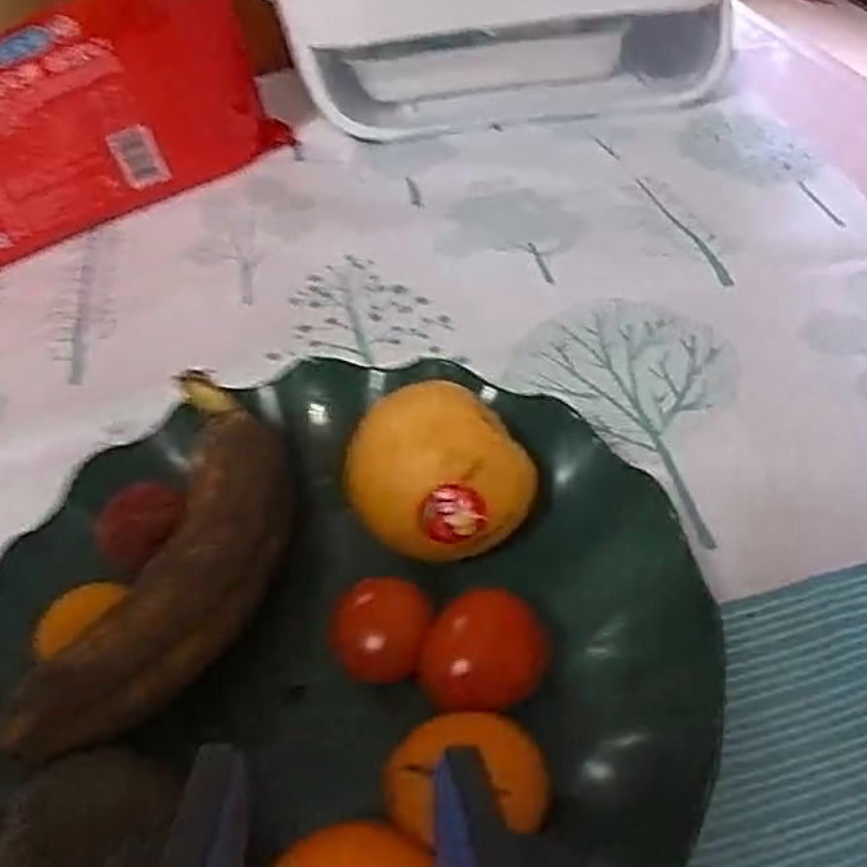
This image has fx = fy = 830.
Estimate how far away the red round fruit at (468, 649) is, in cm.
22.7
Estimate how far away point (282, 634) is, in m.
0.26
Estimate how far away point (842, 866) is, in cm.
18.2
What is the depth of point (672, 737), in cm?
19.5
